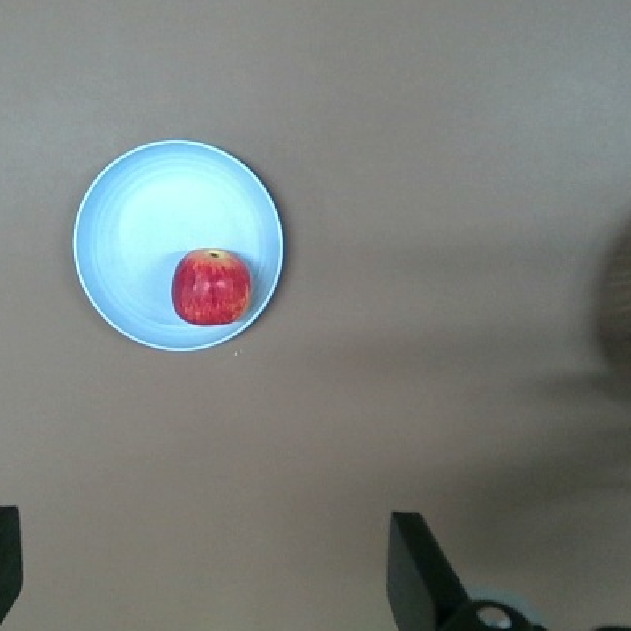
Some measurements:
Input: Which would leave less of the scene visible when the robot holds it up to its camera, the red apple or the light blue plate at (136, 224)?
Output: the light blue plate
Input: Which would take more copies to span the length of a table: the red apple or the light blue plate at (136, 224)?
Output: the red apple
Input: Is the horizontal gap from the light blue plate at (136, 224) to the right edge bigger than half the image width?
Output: yes
